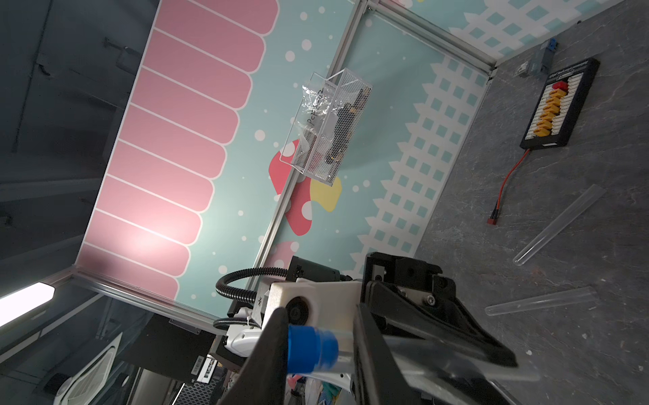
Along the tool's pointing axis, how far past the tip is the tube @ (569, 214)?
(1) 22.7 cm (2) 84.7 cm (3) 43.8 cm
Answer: 1
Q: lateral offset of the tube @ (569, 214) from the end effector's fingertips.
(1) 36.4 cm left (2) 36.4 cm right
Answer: 2
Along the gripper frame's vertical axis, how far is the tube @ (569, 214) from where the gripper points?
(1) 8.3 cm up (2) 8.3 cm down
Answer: 2
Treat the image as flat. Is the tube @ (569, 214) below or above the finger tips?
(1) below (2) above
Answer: 2
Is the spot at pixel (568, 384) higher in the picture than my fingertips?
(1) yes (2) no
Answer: 2
